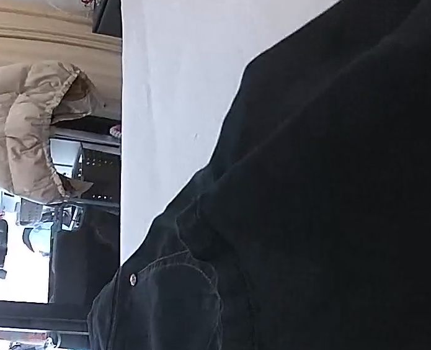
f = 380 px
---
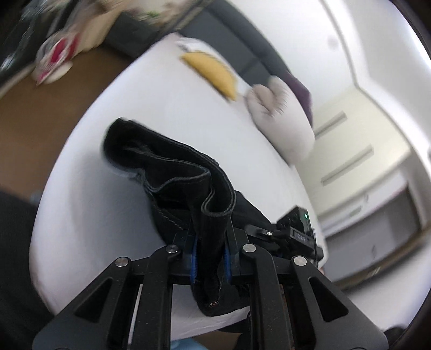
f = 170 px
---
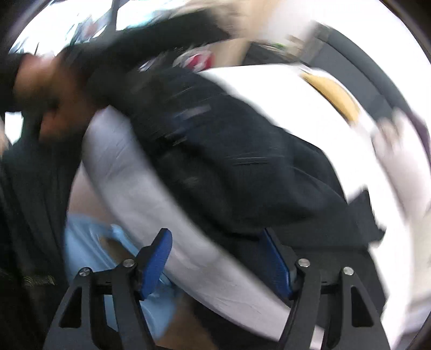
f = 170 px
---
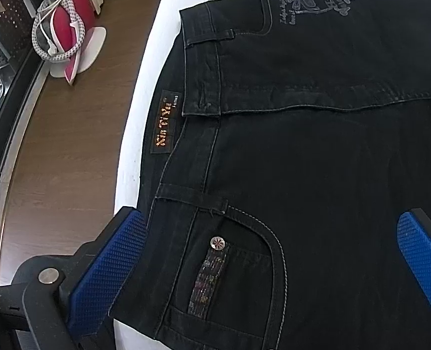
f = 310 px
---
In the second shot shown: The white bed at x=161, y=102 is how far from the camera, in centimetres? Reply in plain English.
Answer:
About 42 cm.
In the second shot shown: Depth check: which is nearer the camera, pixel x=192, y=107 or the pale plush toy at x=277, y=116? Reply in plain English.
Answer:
Pixel x=192, y=107 is nearer.
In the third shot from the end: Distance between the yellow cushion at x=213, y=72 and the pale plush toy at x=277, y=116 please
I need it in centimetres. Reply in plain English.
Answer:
Roughly 57 cm.
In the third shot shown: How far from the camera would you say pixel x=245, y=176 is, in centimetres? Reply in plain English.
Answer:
I'd say 18 cm.
